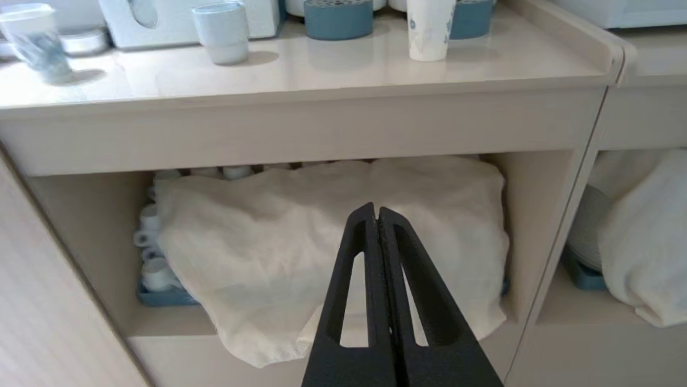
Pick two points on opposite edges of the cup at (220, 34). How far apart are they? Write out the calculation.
True size ≈ 7.0 cm
Edges: (200, 39), (248, 28)
Size in pixels = √((248 − 200)² + (39 − 28)²) = 49 px
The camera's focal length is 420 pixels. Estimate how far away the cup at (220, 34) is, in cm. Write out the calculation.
Distance from the camera = focal length × true size / size in pixels = 420 × 7.0 / 49 = 60.0 cm
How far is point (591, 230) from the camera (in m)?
0.853
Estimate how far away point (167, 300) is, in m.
0.903
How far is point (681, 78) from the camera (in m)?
0.513
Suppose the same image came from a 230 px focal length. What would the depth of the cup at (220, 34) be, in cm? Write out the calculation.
Distance from the camera = focal length × true size / size in pixels = 230 × 7.0 / 49 = 32.9 cm
